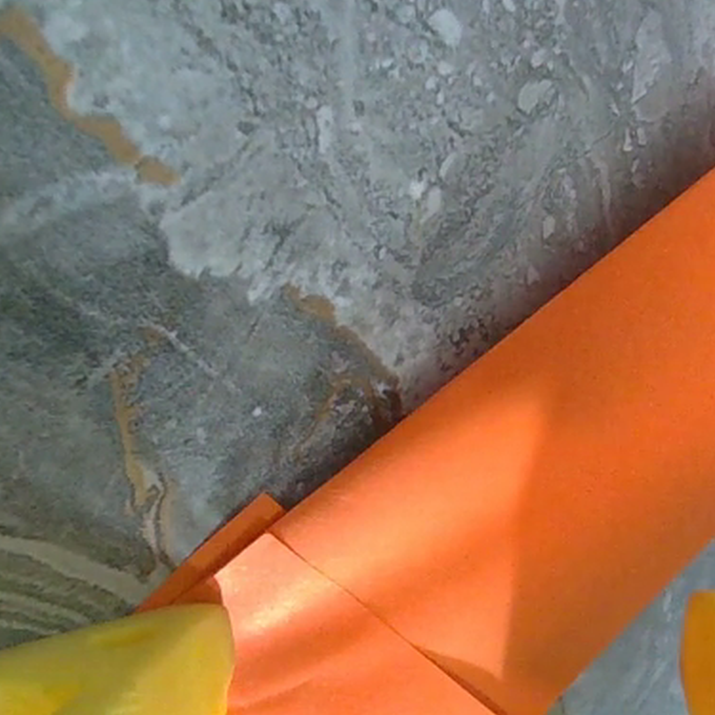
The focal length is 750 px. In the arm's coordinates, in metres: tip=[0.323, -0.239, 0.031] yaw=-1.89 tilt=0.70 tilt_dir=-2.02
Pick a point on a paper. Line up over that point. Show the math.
Paper: pixel (578, 469)
Where the gripper would land: (378, 569)
Gap right in the picture ~ 0.037 m
Gap up in the picture ~ 0.000 m
Picture right, in the arm's axes = (cos(yaw), sin(yaw)) = (cos(-1.89), sin(-1.89)) = (-0.314, -0.949)
Picture up, in the arm's axes = (-sin(yaw), cos(yaw)) = (0.949, -0.314)
Move = gap right * picture right + gap up * picture up = 0.037 * (-0.314, -0.949) + 0.000 * (0.949, -0.314) = (-0.012, -0.035) m
New position = tip + move = (0.323, -0.239) + (-0.012, -0.035) = (0.311, -0.274) m
Distance to move = sqrt((-0.012)**2 + (-0.035)**2) = 0.037 m
Lined up already (within 0.02 m)? 0.037 >= 0.02, so no
